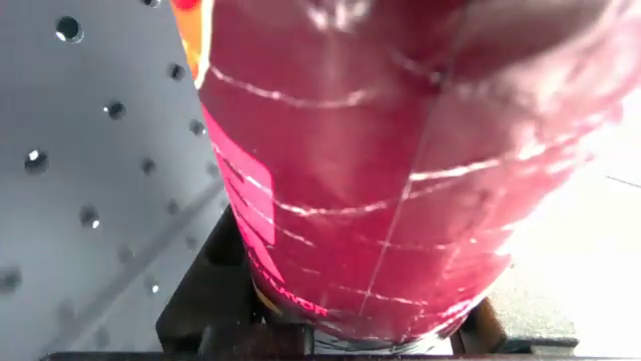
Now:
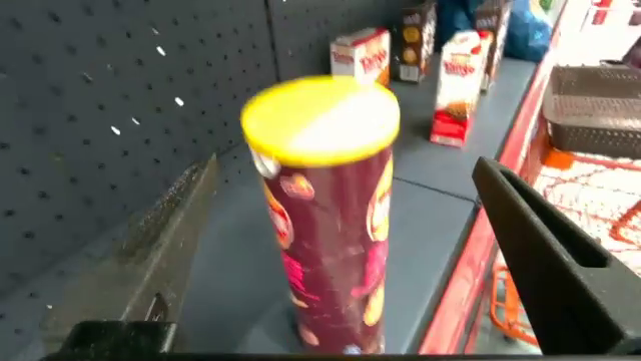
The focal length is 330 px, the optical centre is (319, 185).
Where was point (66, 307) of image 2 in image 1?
on the gripper
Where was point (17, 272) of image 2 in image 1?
out of view
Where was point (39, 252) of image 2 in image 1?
out of view
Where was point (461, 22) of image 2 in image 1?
out of view
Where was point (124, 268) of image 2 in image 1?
on the gripper
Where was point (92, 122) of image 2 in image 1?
out of view
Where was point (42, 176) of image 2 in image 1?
out of view
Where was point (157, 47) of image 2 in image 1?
out of view
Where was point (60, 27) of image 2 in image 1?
out of view
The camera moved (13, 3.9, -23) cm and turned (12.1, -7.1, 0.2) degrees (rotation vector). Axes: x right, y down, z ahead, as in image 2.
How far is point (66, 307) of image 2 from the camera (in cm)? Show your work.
Same point in image 1: it moves with the camera, so can't triangulate
Depth: about 6.7 cm
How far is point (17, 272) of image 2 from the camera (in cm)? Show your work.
Same point in image 1: out of view, so can't triangulate
Depth: about 29.0 cm
